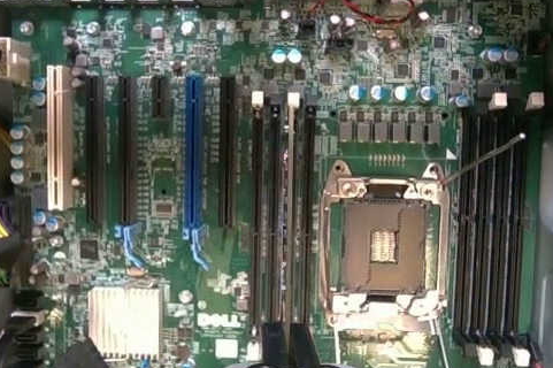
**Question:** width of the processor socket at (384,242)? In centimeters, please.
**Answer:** 7.8

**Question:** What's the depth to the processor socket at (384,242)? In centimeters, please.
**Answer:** 27.6

